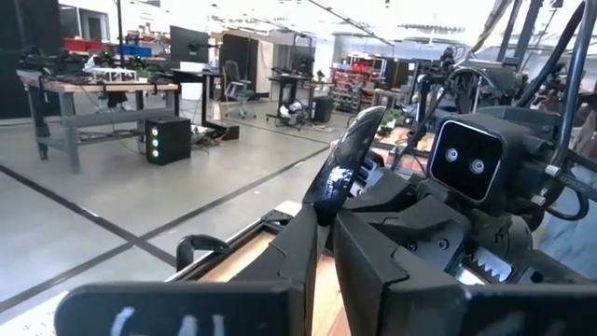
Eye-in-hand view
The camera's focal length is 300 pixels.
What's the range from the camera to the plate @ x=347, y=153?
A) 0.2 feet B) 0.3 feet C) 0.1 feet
B
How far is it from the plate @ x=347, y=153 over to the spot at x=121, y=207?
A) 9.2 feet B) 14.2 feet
A
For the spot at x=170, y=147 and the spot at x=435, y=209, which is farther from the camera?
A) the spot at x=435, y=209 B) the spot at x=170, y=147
B
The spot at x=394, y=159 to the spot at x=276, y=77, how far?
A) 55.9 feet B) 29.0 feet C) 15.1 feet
C
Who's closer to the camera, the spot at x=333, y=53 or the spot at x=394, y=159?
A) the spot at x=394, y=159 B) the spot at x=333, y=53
A
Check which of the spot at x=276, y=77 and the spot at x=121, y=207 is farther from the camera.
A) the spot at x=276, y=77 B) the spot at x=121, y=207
A
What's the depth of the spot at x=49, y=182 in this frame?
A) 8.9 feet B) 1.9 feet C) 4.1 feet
A
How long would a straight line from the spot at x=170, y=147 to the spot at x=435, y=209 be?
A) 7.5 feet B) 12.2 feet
B
